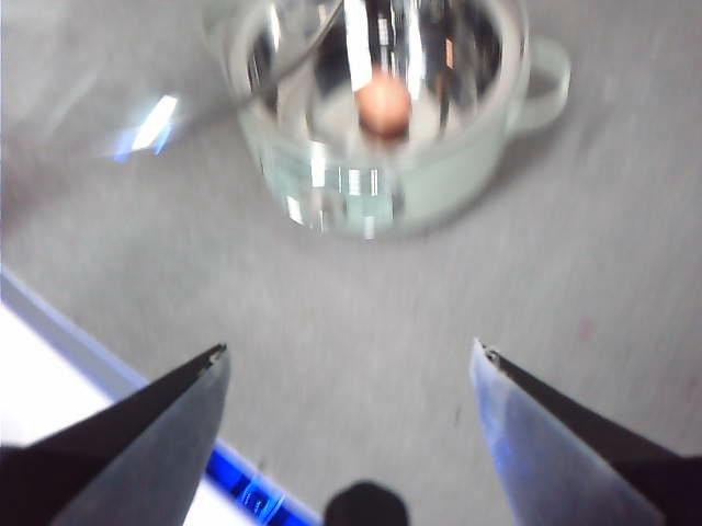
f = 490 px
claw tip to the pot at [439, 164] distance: 25 centimeters.
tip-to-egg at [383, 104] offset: Right by 2 centimeters, up by 4 centimeters, forward by 37 centimeters.
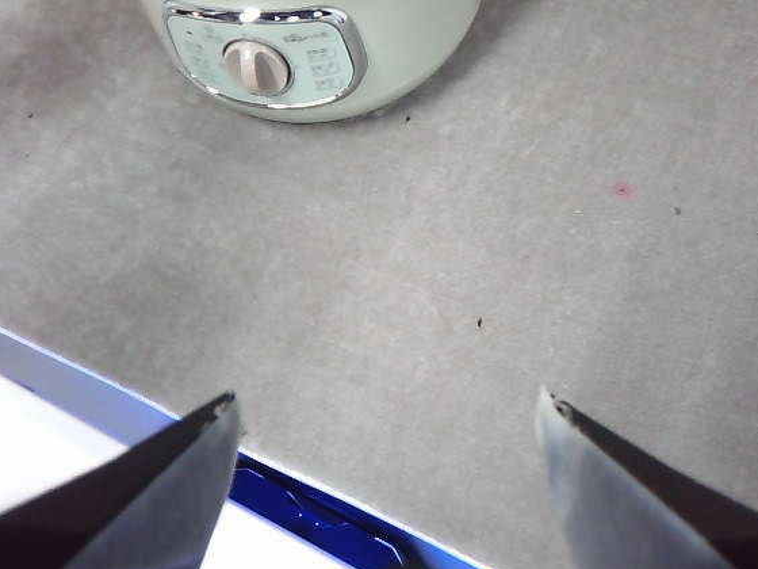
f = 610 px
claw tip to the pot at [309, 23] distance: 28 centimeters.
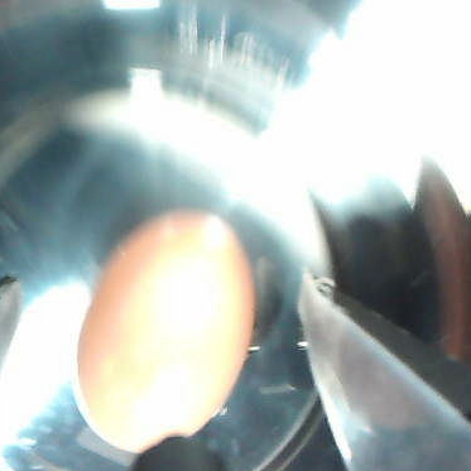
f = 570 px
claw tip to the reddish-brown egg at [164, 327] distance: 3 centimeters.
